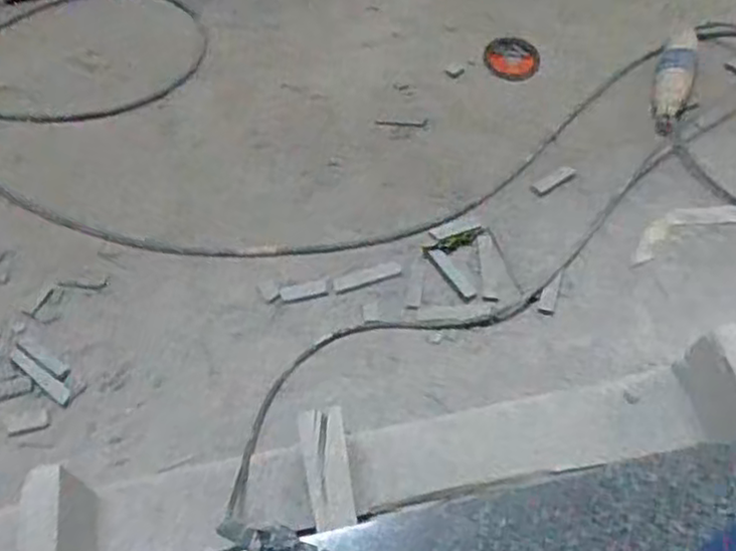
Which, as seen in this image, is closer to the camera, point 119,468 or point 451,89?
point 119,468

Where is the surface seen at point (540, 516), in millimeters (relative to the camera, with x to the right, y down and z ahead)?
(140, 196, 593)

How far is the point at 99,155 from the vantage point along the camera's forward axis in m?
0.939

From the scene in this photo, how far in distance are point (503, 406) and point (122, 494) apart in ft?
1.332

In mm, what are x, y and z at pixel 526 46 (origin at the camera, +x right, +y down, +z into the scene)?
(229, -331, 1057)

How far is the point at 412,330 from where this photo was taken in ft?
2.759

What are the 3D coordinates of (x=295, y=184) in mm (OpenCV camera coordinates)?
(-94, -118, 943)

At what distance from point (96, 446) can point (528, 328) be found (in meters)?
0.494

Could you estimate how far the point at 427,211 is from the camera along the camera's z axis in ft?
3.008

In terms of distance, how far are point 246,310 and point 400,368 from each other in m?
0.191

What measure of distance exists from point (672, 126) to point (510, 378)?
448 mm

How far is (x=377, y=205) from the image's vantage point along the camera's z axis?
0.939 meters

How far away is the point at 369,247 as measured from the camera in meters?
0.888

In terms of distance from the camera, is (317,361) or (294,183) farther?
(294,183)

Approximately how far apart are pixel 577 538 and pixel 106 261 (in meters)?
0.606

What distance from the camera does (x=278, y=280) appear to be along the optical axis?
0.868 metres

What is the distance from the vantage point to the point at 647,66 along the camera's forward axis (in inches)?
40.90

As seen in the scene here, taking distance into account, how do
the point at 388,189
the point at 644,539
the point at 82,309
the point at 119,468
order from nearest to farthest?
the point at 644,539
the point at 119,468
the point at 82,309
the point at 388,189

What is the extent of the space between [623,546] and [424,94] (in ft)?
2.182

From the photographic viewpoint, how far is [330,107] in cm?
98.7

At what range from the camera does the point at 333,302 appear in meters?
0.856

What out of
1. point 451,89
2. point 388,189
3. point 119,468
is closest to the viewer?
point 119,468

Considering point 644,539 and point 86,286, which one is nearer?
point 644,539
